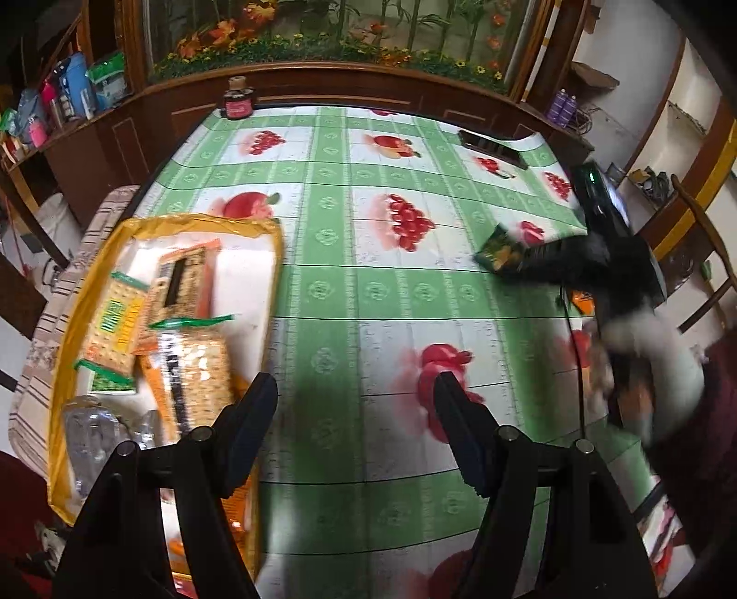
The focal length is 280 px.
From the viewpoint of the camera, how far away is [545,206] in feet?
1.36

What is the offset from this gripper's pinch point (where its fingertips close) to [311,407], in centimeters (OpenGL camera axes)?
(-3.2, -4.4, -7.2)

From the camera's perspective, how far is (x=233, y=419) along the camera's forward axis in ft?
0.25

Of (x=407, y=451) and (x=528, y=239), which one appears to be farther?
(x=528, y=239)

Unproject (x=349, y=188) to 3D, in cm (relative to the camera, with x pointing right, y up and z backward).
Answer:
(-0.6, 14.5, -34.4)

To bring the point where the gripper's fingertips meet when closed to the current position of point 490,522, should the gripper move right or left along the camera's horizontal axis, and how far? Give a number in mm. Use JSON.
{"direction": "right", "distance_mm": 29}

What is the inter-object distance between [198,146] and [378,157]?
1.004 feet

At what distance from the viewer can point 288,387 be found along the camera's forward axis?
208 mm

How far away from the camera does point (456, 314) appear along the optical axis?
26.2 cm

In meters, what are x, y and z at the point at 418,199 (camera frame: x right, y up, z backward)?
(0.083, 0.134, -0.349)

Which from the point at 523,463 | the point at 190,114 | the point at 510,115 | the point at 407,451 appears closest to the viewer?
the point at 523,463

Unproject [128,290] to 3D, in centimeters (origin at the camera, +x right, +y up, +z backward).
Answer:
(-20.0, 1.0, -19.3)

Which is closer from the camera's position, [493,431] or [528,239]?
[493,431]

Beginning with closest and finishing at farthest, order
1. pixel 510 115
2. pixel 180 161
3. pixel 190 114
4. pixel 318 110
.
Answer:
pixel 180 161 → pixel 318 110 → pixel 190 114 → pixel 510 115

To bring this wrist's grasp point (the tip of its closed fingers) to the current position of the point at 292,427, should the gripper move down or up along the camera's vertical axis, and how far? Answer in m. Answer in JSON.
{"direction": "down", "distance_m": 0.057}

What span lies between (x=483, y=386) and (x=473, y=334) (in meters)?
0.05

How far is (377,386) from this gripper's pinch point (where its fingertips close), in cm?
9.4

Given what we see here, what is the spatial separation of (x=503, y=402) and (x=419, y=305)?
121 mm

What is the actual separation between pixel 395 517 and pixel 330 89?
1.33 m

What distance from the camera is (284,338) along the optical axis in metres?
0.23

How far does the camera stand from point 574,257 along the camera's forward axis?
153 millimetres

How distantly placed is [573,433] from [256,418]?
0.986ft

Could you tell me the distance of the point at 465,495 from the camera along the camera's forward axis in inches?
6.83

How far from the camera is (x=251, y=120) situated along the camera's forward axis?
1.460ft

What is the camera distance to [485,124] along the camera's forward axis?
1.15 metres

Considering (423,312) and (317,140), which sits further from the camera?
(317,140)

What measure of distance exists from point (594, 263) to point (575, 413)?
7.03 inches
